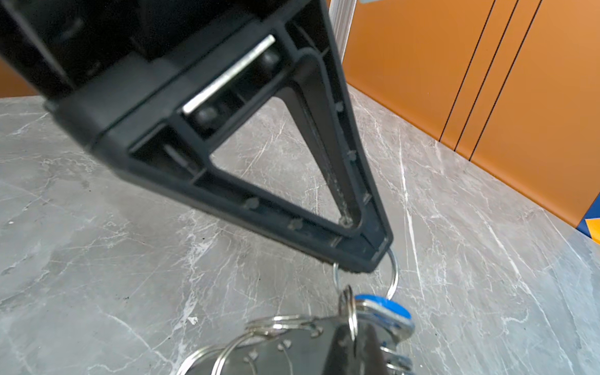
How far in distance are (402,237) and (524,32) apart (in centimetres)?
39.8

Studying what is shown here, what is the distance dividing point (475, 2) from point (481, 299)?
18.89 inches

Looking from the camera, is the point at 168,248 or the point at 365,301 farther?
the point at 168,248

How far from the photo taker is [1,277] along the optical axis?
302 mm

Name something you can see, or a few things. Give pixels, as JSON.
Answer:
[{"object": "split ring", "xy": [394, 277]}]

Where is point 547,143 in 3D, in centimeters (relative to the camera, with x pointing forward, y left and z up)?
(51.5, -41.4, 6.8)

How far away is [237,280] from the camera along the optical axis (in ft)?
1.071

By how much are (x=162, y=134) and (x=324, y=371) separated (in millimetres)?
60

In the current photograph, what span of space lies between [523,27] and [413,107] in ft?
0.837

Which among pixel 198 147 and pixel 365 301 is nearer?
pixel 198 147

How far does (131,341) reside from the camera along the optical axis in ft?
0.908

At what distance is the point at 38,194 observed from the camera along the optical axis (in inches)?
14.61

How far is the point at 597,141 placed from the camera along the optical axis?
459 mm

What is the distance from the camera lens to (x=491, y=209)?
48.2 centimetres

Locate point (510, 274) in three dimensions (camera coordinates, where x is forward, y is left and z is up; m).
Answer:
(0.383, -0.246, -0.095)

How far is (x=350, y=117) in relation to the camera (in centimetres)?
10.3

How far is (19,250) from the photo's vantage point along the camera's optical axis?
32.1 centimetres

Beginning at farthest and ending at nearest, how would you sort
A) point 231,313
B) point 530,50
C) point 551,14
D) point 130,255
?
1. point 530,50
2. point 551,14
3. point 130,255
4. point 231,313
